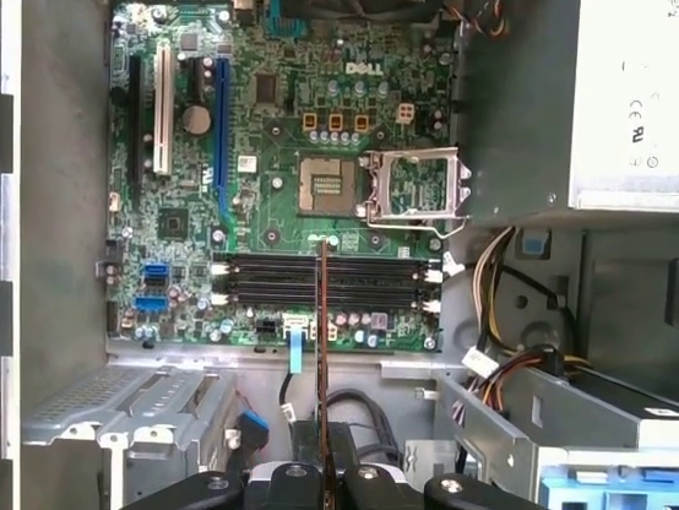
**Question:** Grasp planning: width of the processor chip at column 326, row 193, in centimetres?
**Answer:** 3.9

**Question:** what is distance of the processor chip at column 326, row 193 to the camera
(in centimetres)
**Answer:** 34.9

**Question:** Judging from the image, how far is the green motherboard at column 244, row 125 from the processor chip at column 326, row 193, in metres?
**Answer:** 0.076

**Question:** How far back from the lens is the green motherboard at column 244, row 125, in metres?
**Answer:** 0.348

